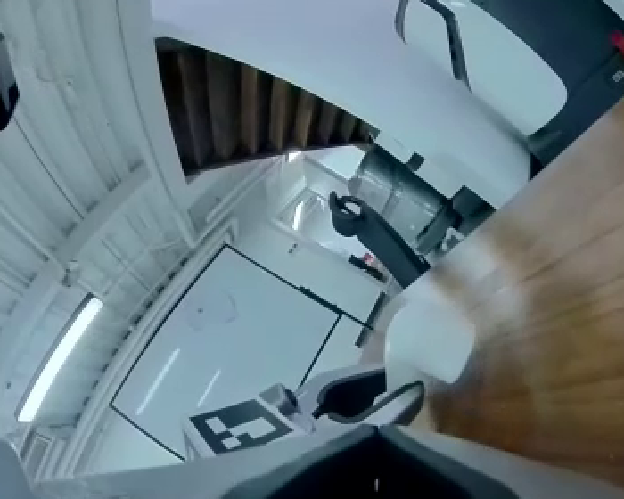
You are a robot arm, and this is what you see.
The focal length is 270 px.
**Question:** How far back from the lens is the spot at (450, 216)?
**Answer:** 2.040 m.

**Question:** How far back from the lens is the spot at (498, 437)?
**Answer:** 0.150 m.

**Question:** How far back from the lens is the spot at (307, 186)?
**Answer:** 4.327 m.

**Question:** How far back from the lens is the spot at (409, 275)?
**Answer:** 1.026 m.

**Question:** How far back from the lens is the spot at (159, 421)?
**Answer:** 1.260 m.

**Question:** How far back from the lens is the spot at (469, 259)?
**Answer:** 0.435 m.

